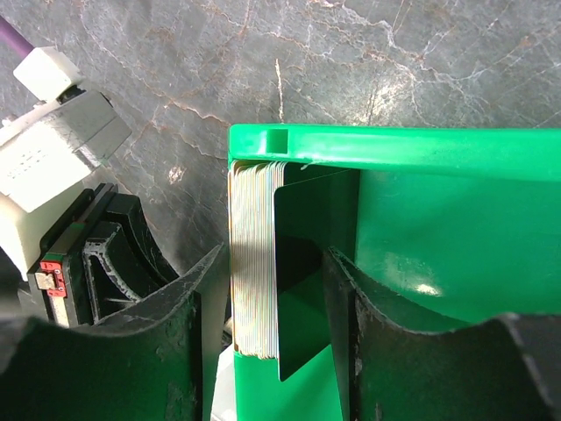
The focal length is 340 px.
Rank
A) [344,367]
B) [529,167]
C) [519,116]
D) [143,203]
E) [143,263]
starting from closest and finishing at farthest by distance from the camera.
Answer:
[529,167], [344,367], [519,116], [143,263], [143,203]

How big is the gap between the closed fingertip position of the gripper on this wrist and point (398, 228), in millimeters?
59

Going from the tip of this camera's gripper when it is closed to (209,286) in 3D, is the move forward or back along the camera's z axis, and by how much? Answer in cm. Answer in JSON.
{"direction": "back", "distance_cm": 4.1}

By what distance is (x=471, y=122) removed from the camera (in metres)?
0.140

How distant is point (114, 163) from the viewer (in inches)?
10.45

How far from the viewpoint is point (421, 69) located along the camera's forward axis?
145mm

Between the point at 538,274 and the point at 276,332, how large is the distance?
0.107 m

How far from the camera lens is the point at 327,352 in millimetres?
163

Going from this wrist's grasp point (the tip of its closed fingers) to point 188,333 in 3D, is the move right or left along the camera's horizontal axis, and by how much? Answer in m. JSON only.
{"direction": "left", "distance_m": 0.020}

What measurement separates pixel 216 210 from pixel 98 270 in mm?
81

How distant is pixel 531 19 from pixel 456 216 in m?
0.077

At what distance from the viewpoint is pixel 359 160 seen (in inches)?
3.63

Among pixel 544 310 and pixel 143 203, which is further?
pixel 143 203

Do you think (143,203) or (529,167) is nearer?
(529,167)

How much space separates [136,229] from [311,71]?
0.122 m

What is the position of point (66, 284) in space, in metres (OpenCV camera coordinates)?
(-0.090, 0.031, 0.144)

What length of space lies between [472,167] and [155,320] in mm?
79

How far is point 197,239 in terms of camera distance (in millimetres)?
235

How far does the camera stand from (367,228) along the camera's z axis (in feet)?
0.543

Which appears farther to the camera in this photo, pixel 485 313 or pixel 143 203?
pixel 143 203

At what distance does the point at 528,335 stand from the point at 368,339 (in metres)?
0.045

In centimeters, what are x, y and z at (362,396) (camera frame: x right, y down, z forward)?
(2.0, 4.5, 8.2)

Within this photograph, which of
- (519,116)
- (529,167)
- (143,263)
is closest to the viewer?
(529,167)

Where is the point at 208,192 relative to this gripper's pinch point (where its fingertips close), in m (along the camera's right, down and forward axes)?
(-0.044, -0.030, 0.072)

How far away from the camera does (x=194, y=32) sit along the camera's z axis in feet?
0.660

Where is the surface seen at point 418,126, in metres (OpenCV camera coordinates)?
(0.061, -0.037, 0.150)

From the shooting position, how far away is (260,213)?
129 millimetres
